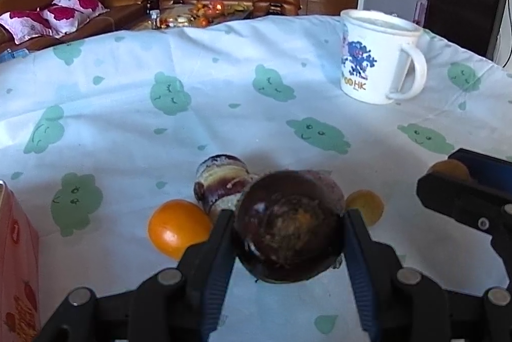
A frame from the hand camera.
What's the grasp width for the dark brown round fruit at column 288, row 228? Tell me briefly.
=> I'd estimate 3.9 centimeters.
what's the real distance the dark brown round fruit at column 288, row 228 to the small yellow fruit at column 367, row 200
Tell me briefly.
=> Approximately 10.7 centimeters.
Give me the range from the camera to the small yellow fruit at column 367, row 200. Tell me briefly.
=> The camera is 19.5 centimeters from the small yellow fruit at column 367, row 200.
Please report the distance between the lens and the white mug at column 381, row 49. Tell me briefly.
=> Approximately 31.6 centimeters.
